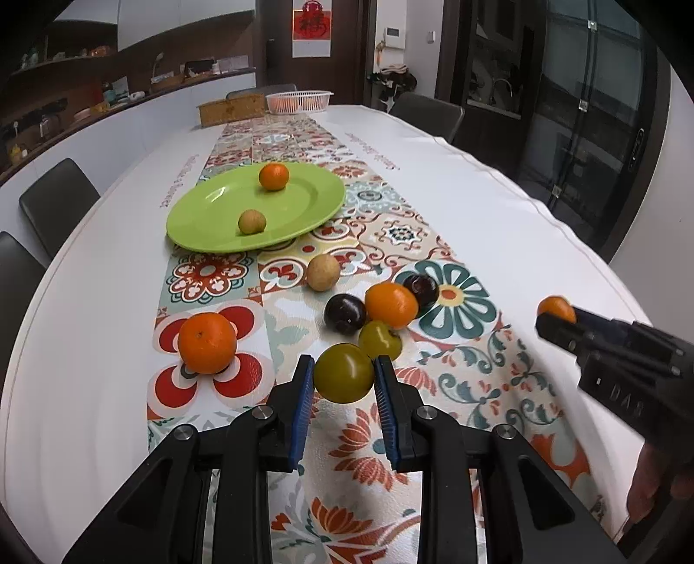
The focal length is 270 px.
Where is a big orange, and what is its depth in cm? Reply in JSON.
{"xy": [206, 336], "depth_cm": 14.6}
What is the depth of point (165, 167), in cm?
46.7
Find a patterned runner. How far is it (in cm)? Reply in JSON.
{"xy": [345, 508], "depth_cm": 11.0}
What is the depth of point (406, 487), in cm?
11.8
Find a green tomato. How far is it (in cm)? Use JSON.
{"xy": [343, 372], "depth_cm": 11.0}
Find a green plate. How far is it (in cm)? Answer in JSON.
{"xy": [203, 220], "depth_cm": 27.9}
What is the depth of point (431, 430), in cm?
7.1
